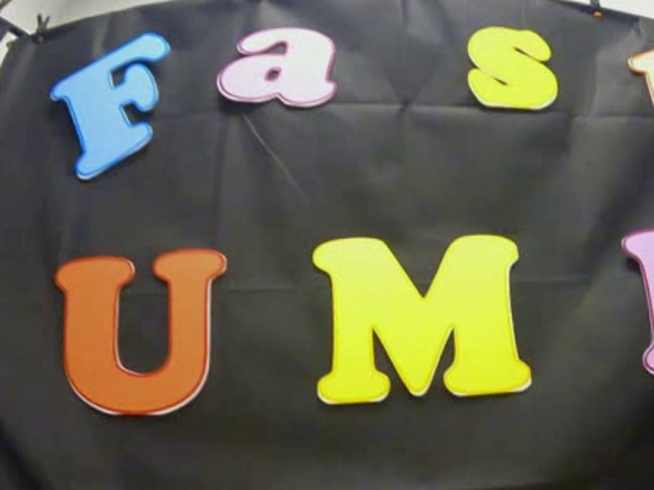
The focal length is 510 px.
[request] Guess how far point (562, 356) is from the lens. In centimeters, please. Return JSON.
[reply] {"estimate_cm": 69.6}
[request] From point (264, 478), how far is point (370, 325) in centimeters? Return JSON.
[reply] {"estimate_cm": 31.0}
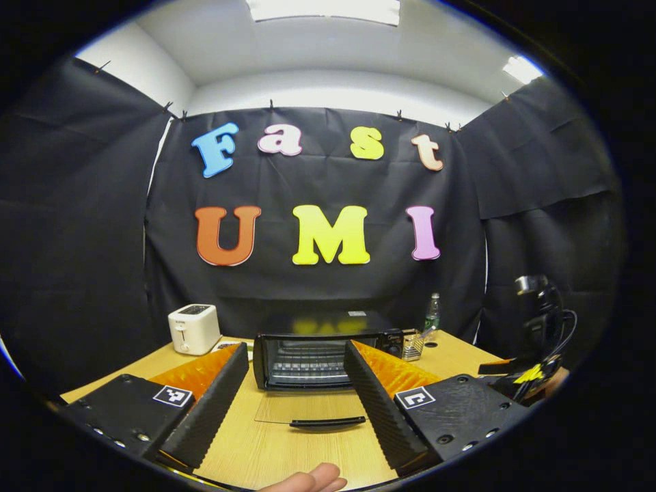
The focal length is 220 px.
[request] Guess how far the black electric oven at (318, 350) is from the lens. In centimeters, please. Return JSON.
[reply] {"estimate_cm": 59.3}
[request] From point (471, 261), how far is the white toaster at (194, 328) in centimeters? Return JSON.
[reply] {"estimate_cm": 126.5}
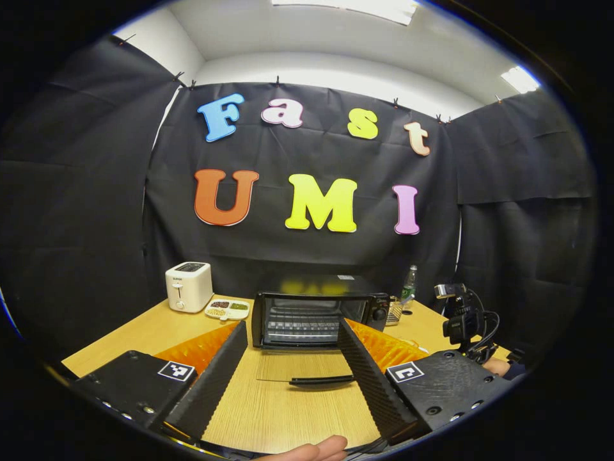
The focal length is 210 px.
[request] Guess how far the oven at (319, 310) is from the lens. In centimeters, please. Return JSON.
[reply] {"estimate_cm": 62.7}
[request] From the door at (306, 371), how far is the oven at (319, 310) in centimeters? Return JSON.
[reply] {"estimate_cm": 28.3}
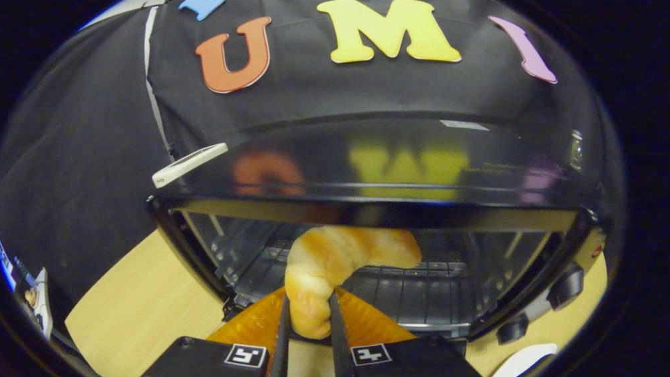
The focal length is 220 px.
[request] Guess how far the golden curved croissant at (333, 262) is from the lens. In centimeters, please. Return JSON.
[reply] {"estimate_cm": 12.6}
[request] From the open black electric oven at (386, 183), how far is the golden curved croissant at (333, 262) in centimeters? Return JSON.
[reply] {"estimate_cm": 6.7}
